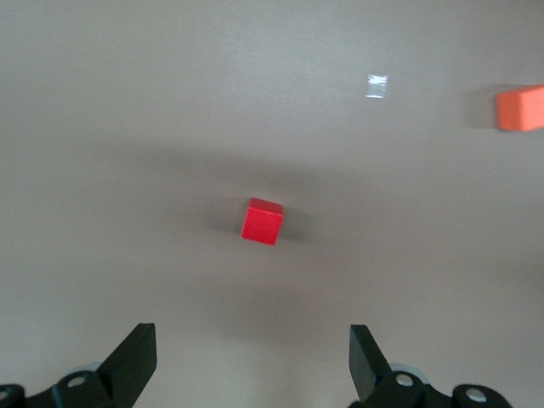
**Find the distance between the red cube near (262, 221) and the camera. Use centimeters.**
46cm

**For point (173, 339) and point (338, 36), whose distance to the camera is larger?**
Point (173, 339)

**From where this photo was taken, how far away is point (368, 258) in centimeters?**
52cm

**For point (442, 314) and point (329, 23), how much farther from the camera is the first in centimeters?**
13cm

**Compute the depth of point (509, 74) in camera coordinates. Use centimeters.**
44cm

**What's the distance from my viewpoint to point (9, 159) in centimeters?**
47cm

